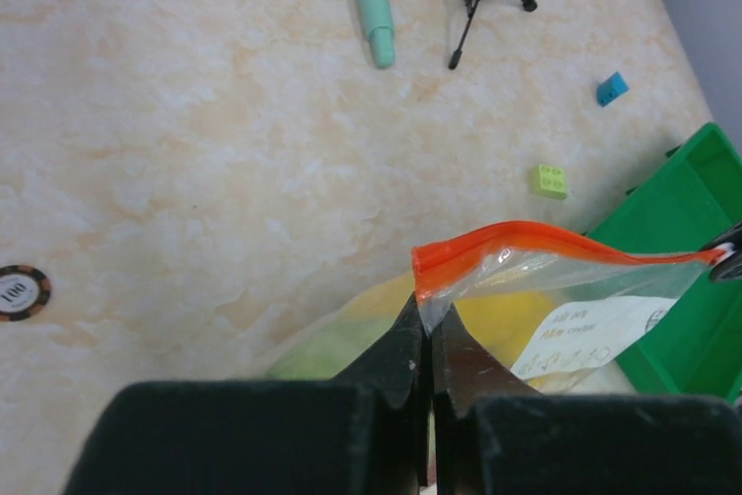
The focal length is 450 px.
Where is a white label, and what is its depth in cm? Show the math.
Pixel: (13, 289)
Opposite edges: (8, 275), (17, 311)
Size in pixels = √((17 − 8)² + (311 − 275)²) = 37 px
Physical size ≈ 2.6 cm
Distance = focal length × physical size / size in pixels = 450 × 2.6 / 37 = 31.6 cm
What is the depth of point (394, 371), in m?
0.082
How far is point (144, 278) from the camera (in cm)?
34.4
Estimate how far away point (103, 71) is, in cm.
37.3
